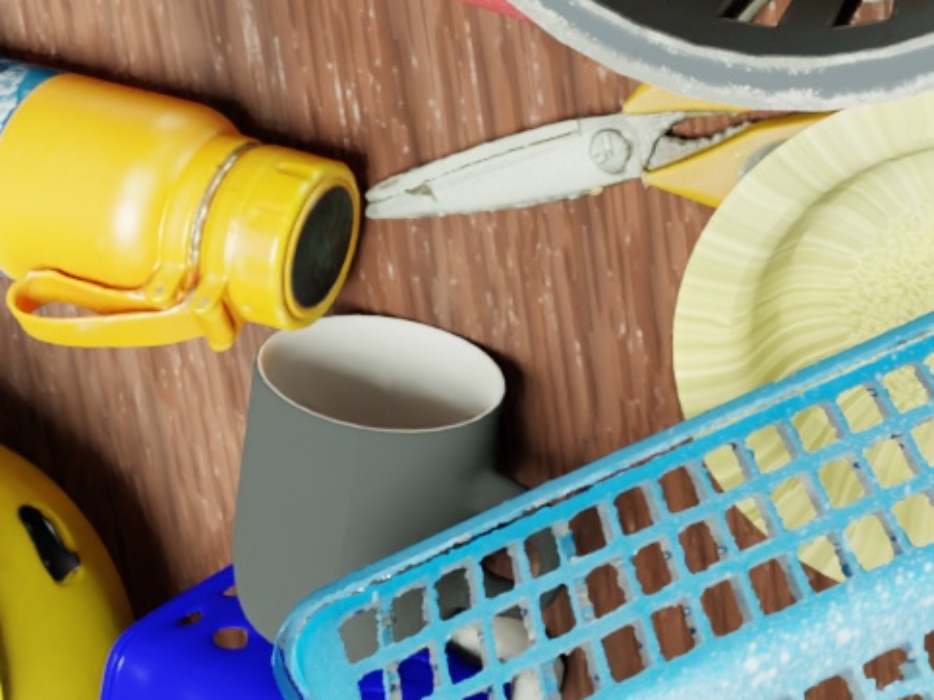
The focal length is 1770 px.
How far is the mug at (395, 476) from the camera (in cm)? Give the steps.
Opposite edges: (278, 332), (276, 636)
Real size ~ 10.4 cm
Size in pixels = sqrt((278 - 276)**2 + (636 - 332)**2) = 304 px
Depth = focal length * real size / size in pixels = 1770 * 10.4 / 304 = 60.6 cm
